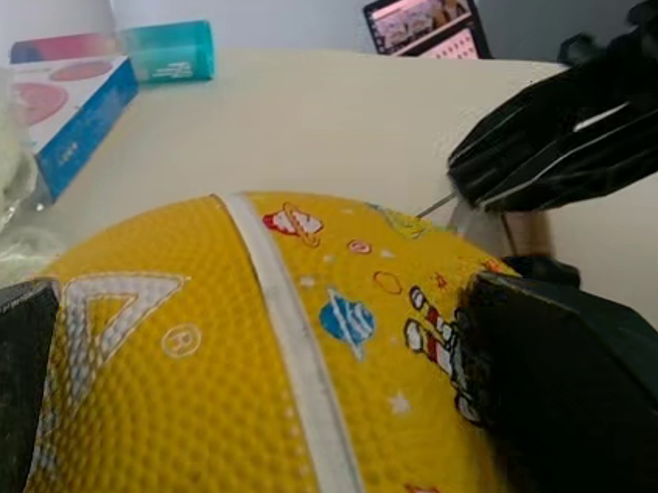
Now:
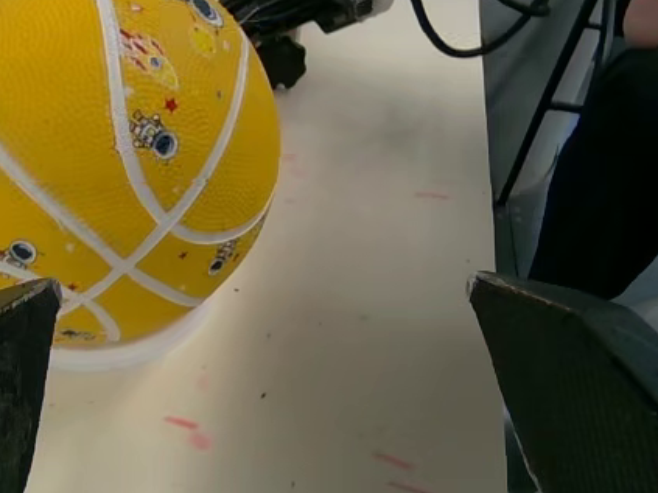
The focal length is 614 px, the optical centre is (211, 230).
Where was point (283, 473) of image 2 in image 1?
out of view
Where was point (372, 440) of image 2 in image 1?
out of view
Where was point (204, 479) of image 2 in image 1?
out of view
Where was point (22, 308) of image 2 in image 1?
on the gripper
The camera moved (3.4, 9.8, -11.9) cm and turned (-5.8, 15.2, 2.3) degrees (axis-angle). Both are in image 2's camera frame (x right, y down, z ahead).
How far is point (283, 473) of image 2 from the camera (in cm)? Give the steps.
In image 1: out of view, so can't triangulate
Depth by eye ≈ 24.0 cm
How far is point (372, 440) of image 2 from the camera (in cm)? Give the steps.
In image 1: out of view, so can't triangulate
Depth by eye ≈ 25.0 cm
